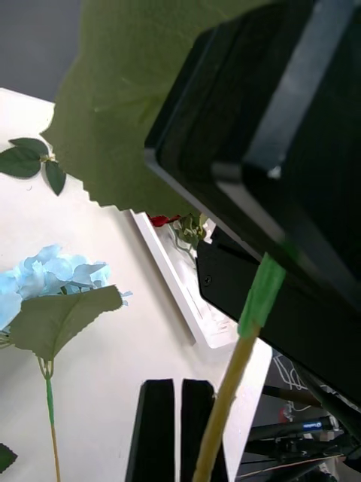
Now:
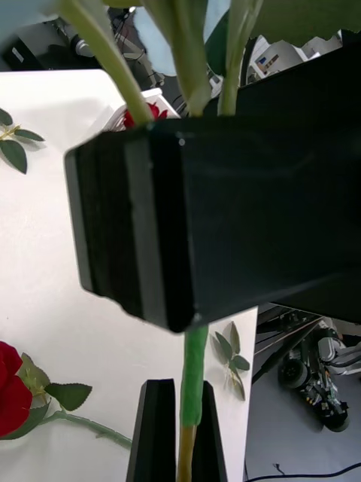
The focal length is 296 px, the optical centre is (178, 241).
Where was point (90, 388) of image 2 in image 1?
[15, 456]
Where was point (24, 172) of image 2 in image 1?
[57, 194]
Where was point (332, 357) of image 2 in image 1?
out of view
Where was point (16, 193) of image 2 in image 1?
[40, 210]
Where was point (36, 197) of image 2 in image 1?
[58, 220]
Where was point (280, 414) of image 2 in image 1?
out of view
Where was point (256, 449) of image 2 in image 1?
out of view
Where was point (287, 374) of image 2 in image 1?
out of view
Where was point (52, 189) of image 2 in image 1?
[77, 218]
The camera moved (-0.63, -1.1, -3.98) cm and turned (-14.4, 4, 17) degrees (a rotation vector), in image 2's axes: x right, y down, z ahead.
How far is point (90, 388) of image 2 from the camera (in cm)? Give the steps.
Match in image 1: (15, 456)
Lens distortion: too large to triangulate
Depth: about 27.6 cm
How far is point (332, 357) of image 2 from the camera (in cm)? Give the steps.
Match in image 1: out of view, so can't triangulate
Depth: about 214.9 cm
